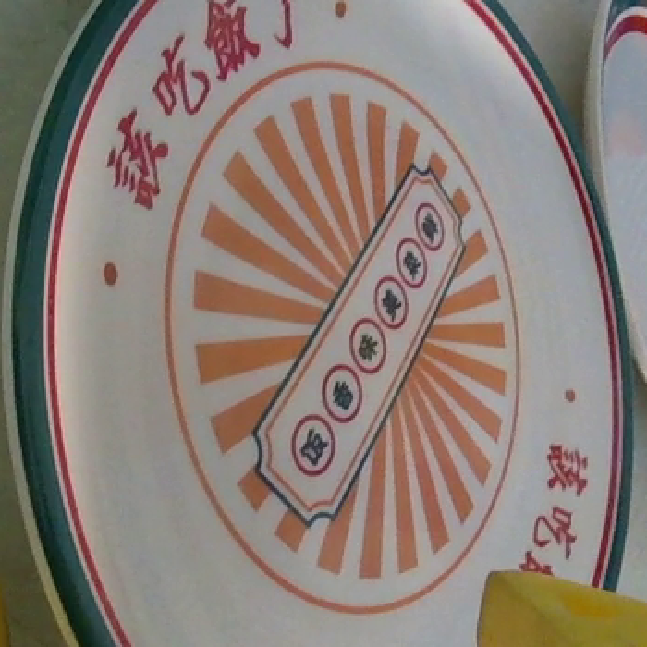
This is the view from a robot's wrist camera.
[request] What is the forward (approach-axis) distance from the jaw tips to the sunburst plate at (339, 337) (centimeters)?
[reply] 6.1
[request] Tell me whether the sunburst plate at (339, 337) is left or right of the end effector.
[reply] right
